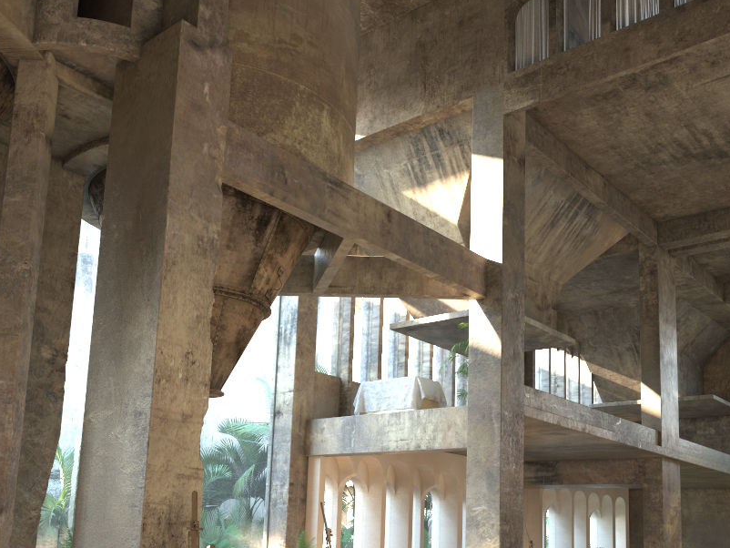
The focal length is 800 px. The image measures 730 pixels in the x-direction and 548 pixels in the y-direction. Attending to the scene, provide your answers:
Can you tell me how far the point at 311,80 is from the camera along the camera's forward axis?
35.3 ft

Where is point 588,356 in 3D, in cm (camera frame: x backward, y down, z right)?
(-2552, 261, 706)

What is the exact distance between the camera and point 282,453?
1514cm

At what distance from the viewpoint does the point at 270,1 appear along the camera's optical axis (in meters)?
10.6

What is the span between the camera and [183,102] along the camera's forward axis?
25.3 feet

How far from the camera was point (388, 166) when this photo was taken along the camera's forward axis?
16301mm

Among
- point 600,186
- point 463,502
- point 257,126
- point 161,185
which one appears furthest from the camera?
point 463,502

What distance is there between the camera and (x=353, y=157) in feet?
38.7

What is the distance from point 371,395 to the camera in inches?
608

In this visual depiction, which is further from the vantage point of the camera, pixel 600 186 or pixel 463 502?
pixel 463 502

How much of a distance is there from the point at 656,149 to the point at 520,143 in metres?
3.54

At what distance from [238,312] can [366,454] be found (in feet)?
16.9

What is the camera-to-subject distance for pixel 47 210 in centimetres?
1028

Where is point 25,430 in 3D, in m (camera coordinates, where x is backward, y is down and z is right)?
(-9.39, 1.87, -4.13)

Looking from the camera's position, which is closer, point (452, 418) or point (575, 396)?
point (452, 418)

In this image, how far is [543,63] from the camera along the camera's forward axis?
1373 centimetres

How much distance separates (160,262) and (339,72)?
5.13m

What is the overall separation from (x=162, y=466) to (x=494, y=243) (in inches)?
314

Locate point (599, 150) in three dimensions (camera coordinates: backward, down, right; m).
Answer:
(-16.27, -2.32, 4.51)

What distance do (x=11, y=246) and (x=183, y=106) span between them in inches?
83.5

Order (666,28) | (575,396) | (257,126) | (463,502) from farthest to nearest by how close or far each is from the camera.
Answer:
(575,396), (463,502), (666,28), (257,126)

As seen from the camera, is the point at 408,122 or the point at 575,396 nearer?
the point at 408,122

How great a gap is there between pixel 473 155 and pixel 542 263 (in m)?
4.89
